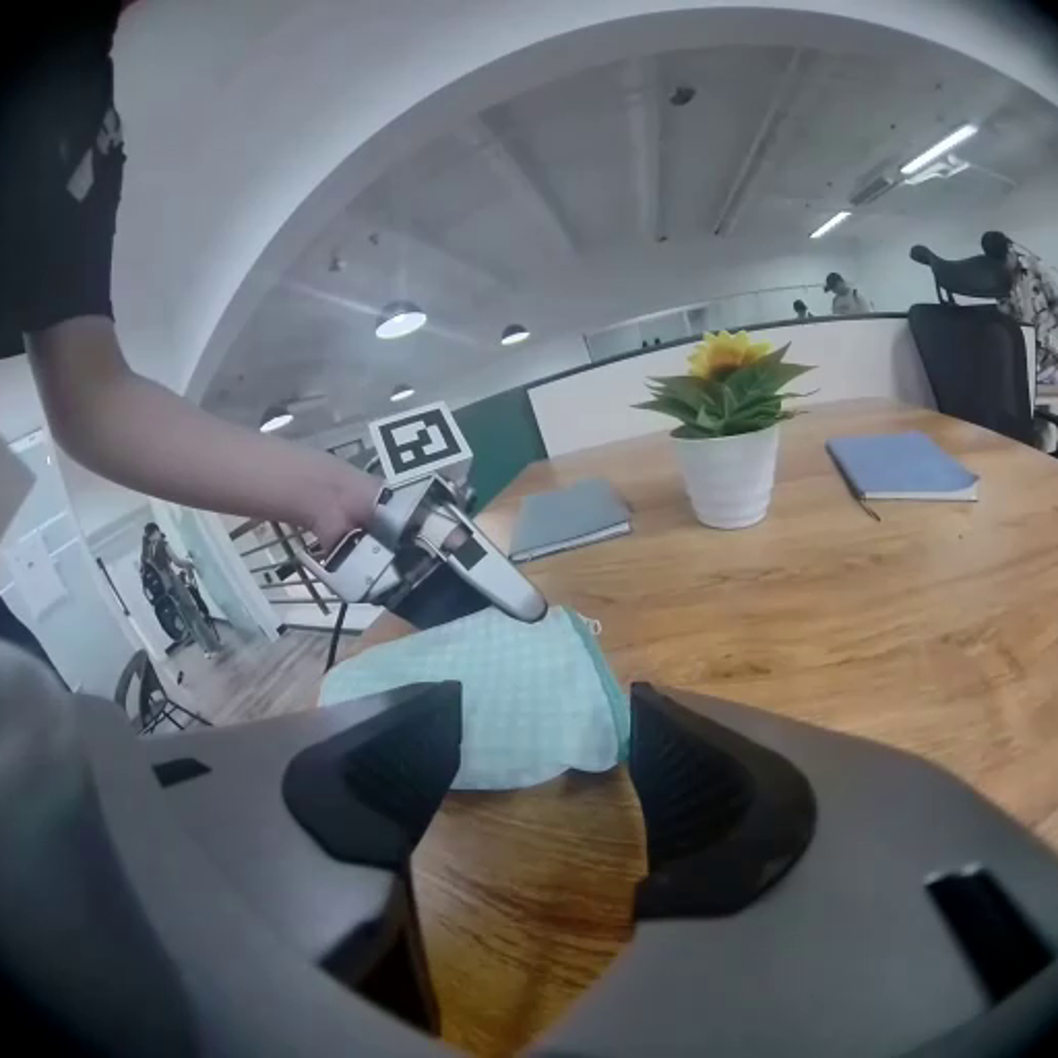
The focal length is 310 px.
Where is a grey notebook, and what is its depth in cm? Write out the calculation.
Pixel: (577, 515)
Opposite edges: (514, 532), (622, 502)
Size in the image = √((622 − 514)² + (532 − 502)²) = 112 px
True size ≈ 15.0 cm
Distance from the camera = focal length × true size ÷ size in the image = 310 × 15.0 ÷ 112 = 41.5 cm
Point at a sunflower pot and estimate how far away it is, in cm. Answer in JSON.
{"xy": [730, 472], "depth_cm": 25.3}
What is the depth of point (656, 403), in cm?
29.1
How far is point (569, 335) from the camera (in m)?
4.636
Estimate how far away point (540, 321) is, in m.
4.558
